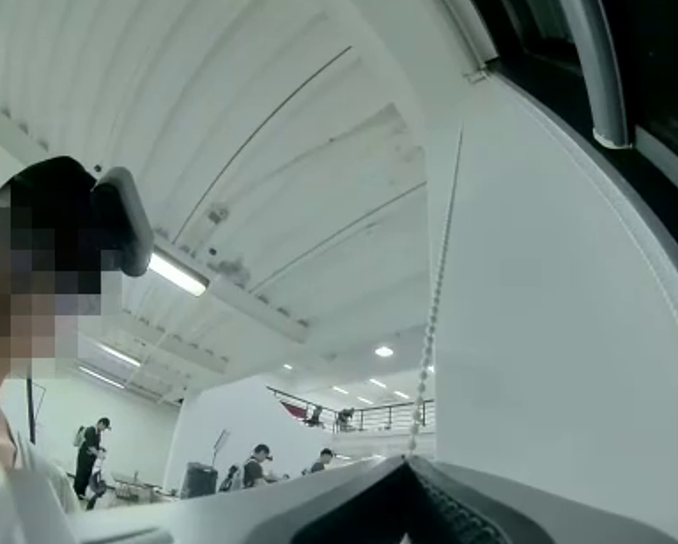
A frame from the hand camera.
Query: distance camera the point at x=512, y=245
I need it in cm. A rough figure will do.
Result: 24cm
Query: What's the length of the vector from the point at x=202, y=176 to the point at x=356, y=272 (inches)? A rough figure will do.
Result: 44in
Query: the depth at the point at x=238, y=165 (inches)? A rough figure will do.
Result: 58in
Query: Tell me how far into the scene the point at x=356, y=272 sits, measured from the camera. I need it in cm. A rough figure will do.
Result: 190cm
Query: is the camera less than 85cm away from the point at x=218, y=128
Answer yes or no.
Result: no
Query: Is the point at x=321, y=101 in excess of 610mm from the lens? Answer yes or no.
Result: yes
